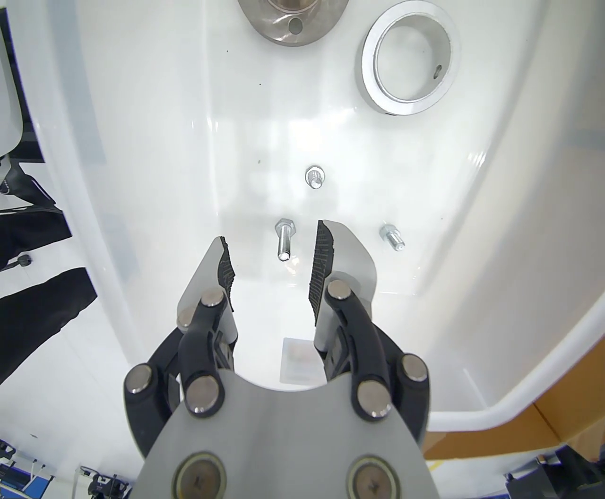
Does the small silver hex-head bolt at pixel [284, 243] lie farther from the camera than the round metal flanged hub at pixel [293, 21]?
Yes.

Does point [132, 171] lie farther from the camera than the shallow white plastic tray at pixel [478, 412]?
Yes.

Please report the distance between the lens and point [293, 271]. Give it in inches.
About 7.4 inches from the camera.

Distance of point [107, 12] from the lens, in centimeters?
10.8 centimeters, roughly.

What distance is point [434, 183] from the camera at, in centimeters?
14.4 centimeters, roughly.

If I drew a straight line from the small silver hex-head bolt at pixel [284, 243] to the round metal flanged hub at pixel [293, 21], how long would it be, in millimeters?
Estimated: 116 millimeters.

